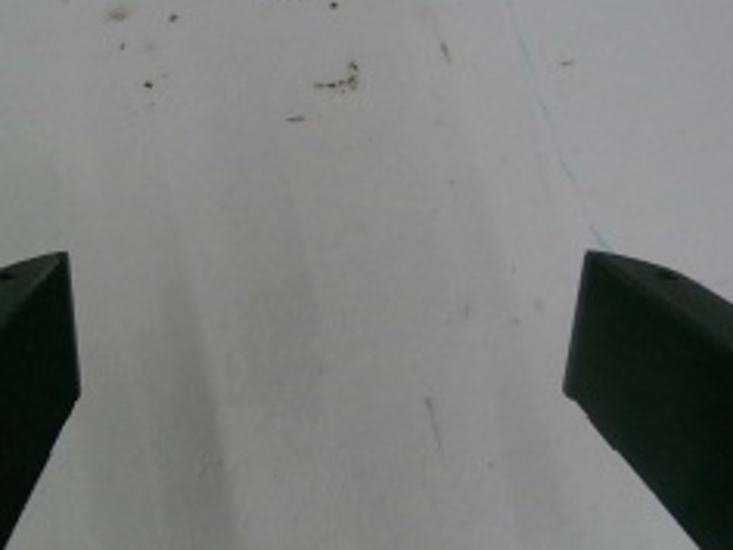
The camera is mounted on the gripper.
Prompt: Find how much deeper the spot at pixel 725,100 is than the spot at pixel 100,91 in this image. [cm]
Response: Approximately 6.2 centimetres

Prompt: How far does the spot at pixel 569,256 lie from the point of view of this shot? [cm]
Response: Approximately 20.6 centimetres

Prompt: camera to the spot at pixel 566,330 distance pls
[cm]
Response: Approximately 20.1 centimetres

